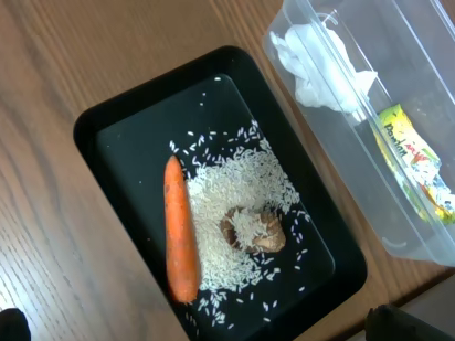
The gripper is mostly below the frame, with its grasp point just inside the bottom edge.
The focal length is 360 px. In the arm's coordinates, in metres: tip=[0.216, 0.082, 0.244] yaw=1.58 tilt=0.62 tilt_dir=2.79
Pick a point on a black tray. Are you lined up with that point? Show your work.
Black tray: pixel (109, 132)
Where the gripper would land if lowered vertically: (131, 264)
Error right in the image ≈ -0.026 m
Error up in the image ≈ 0.126 m
Image right, in the arm's axes = (cos(yaw), sin(yaw)) = (cos(1.58), sin(1.58)) = (-0.009, 1.000)
Image up, in the arm's axes = (-sin(yaw), cos(yaw)) = (-1.000, -0.009)
Move = error right · image right + error up · image up = -0.026 · (-0.009, 1.000) + 0.126 · (-1.000, -0.009) = (-0.126, -0.027) m
New position = tip + move = (0.216, 0.082) + (-0.126, -0.027) = (0.090, 0.055) m
Distance to move = √((-0.126)² + (-0.027)²) = 0.129 m
Lined up (within 0.02 m)? 0.129 ≥ 0.02, so no
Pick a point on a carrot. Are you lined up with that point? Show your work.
Carrot: pixel (180, 225)
Where the gripper would land if lowered vertically: (131, 264)
Error right in the image ≈ 0.041 m
Error up in the image ≈ 0.038 m
Image right, in the arm's axes = (cos(yaw), sin(yaw)) = (cos(1.58), sin(1.58)) = (-0.009, 1.000)
Image up, in the arm's axes = (-sin(yaw), cos(yaw)) = (-1.000, -0.009)
Move = error right · image right + error up · image up = 0.041 · (-0.009, 1.000) + 0.038 · (-1.000, -0.009) = (-0.038, 0.041) m
New position = tip + move = (0.216, 0.082) + (-0.038, 0.041) = (0.178, 0.123) m
Distance to move = √((-0.038)² + 0.041²) = 0.056 m
Lined up (within 0.02 m)? 0.056 ≥ 0.02, so no
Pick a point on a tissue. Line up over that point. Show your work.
Tissue: pixel (324, 66)
Where the gripper would land if lowered vertically: (131, 264)
Error right in the image ≈ 0.164 m
Error up in the image ≈ 0.186 m
Image right, in the arm's axes = (cos(yaw), sin(yaw)) = (cos(1.58), sin(1.58)) = (-0.009, 1.000)
Image up, in the arm's axes = (-sin(yaw), cos(yaw)) = (-1.000, -0.009)
Move = error right · image right + error up · image up = 0.164 · (-0.009, 1.000) + 0.186 · (-1.000, -0.009) = (-0.187, 0.162) m
New position = tip + move = (0.216, 0.082) + (-0.187, 0.162) = (0.029, 0.244) m
Distance to move = √((-0.187)² + 0.162²) = 0.247 m
Lined up to begin with (within 0.02 m)? 0.247 ≥ 0.02, so no
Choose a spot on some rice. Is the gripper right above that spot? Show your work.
Rice: pixel (230, 204)
Where the gripper would land if lowered vertically: (131, 264)
Error right in the image ≈ 0.096 m
Error up in the image ≈ 0.061 m
Image right, in the arm's axes = (cos(yaw), sin(yaw)) = (cos(1.58), sin(1.58)) = (-0.009, 1.000)
Image up, in the arm's axes = (-sin(yaw), cos(yaw)) = (-1.000, -0.009)
Move = error right · image right + error up · image up = 0.096 · (-0.009, 1.000) + 0.061 · (-1.000, -0.009) = (-0.062, 0.095) m
New position = tip + move = (0.216, 0.082) + (-0.062, 0.095) = (0.154, 0.177) m
Distance to move = √((-0.062)² + 0.095²) = 0.113 m
Lined up (within 0.02 m)? 0.113 ≥ 0.02, so no
